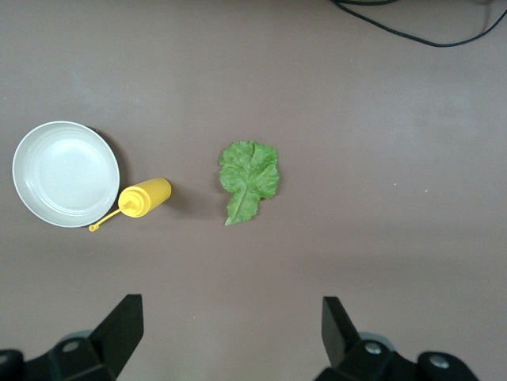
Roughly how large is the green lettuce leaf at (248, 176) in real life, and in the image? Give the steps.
Actual span ≈ 14.0 cm
Edge pixels: (246, 141), (252, 216)
Apparent span = √((252 − 246)² + (216 − 141)²) = 75 px
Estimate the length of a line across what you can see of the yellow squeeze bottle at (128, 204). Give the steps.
Actual span ≈ 4.2 cm
Edge pixels: (123, 190), (133, 217)
Apparent span = √((133 − 123)² + (217 − 190)²) = 29 px
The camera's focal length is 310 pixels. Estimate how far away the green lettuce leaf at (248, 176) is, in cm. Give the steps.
Depth = focal length × actual span / apparent span = 310 × 14.0 / 75 = 57.9 cm
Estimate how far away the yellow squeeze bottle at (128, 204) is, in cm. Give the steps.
Depth = focal length × actual span / apparent span = 310 × 4.2 / 29 = 44.9 cm
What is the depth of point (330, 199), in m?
0.600
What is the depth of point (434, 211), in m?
0.604
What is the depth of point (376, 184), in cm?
59.6
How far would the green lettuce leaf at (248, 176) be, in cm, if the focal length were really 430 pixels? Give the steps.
Depth = focal length × actual span / apparent span = 430 × 14.0 / 75 = 80.3 cm
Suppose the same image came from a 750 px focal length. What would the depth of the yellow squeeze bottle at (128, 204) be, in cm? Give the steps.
Depth = focal length × actual span / apparent span = 750 × 4.2 / 29 = 108.6 cm
